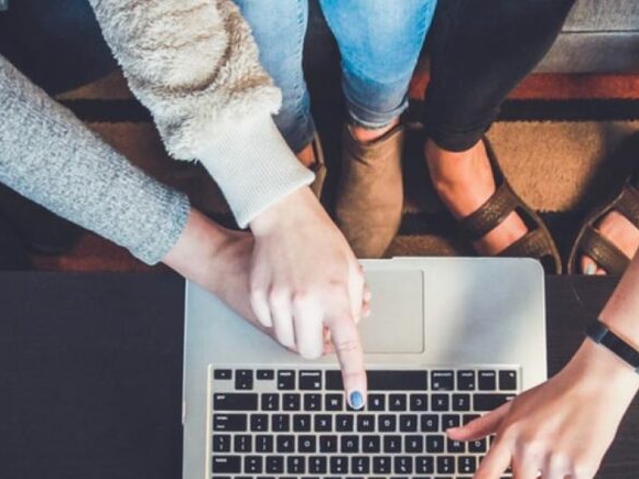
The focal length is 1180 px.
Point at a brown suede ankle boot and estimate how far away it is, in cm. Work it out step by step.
Pixel: (370, 192)
Edge pixels: (366, 257), (375, 140)
Size in the image = √((375 − 366)² + (257 − 140)²) = 117 px
True size ≈ 13.8 cm
Distance from the camera = focal length × true size ÷ size in the image = 1180 × 13.8 ÷ 117 = 139.2 cm
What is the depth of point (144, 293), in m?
0.99
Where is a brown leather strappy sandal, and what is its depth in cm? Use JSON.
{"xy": [621, 206], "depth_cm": 140.6}
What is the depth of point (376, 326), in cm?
97.7
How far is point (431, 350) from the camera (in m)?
0.97
